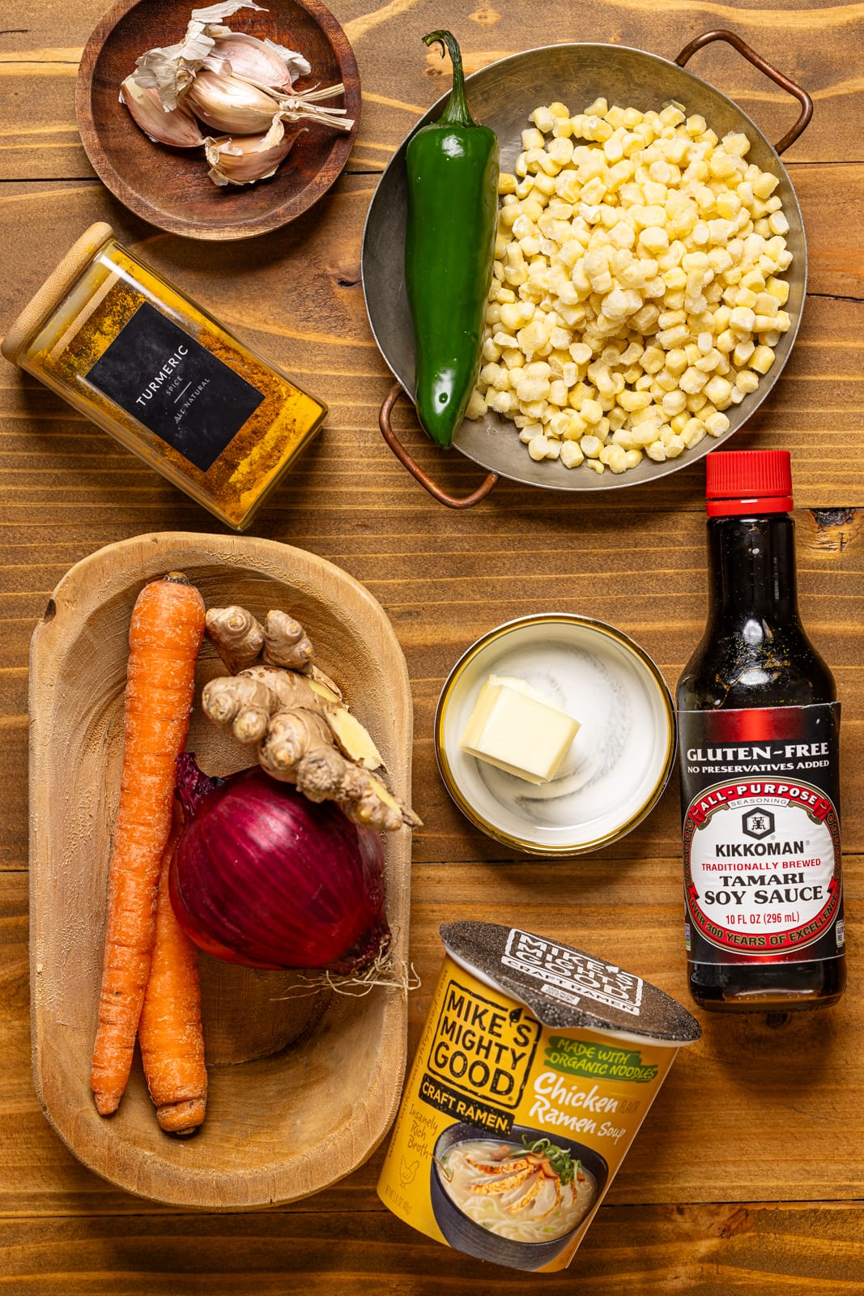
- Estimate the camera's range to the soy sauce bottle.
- 47.0 centimeters, roughly.
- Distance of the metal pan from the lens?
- 50.7 centimeters, roughly.
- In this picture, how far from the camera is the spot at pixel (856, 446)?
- Roughly 51.9 centimeters.
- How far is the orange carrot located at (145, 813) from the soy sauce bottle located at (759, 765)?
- I get 21.9 centimeters.
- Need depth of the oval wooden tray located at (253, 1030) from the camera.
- Somewhere near 50.7 centimeters.
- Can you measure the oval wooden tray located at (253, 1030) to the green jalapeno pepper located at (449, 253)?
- Somewhere around 29.7 centimeters.
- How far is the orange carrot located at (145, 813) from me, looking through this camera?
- About 48.0 centimeters from the camera.
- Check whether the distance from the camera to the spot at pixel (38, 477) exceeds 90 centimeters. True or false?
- false
